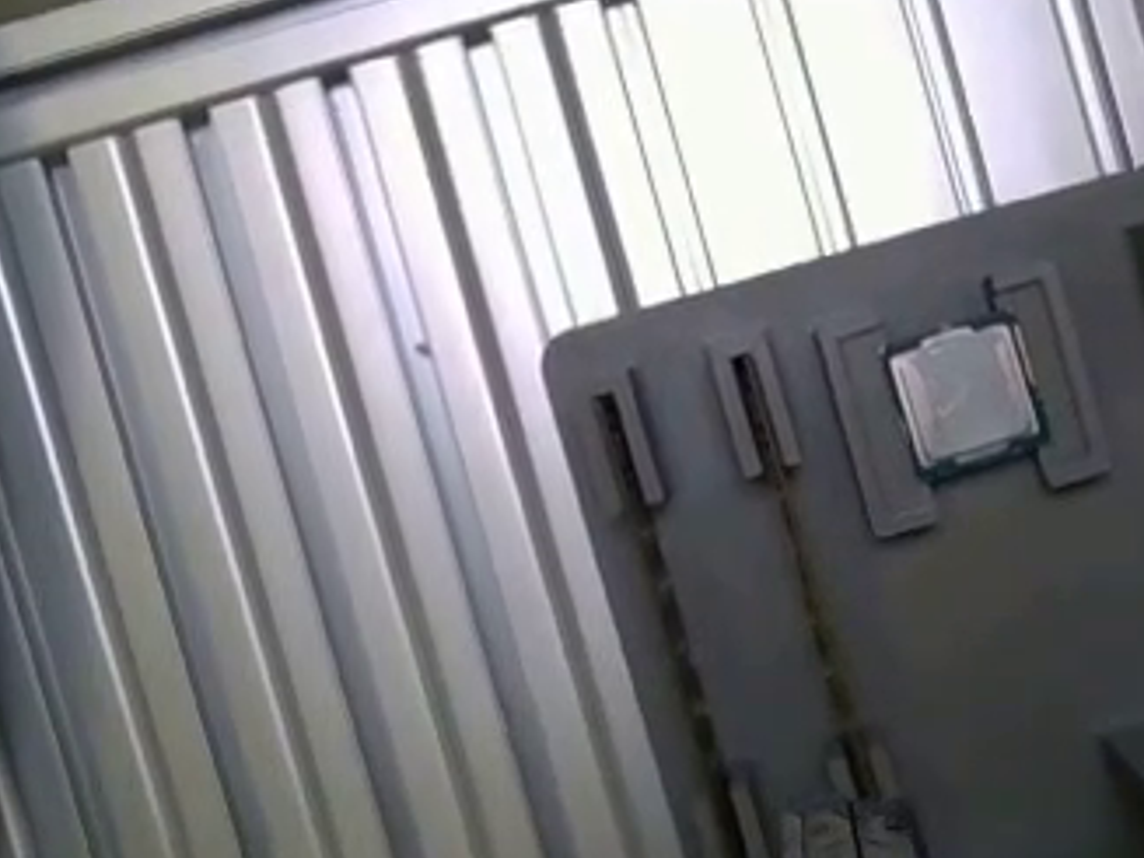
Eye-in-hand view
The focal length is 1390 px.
the square silver processor at pixel (x=960, y=379)_width:
0.033m
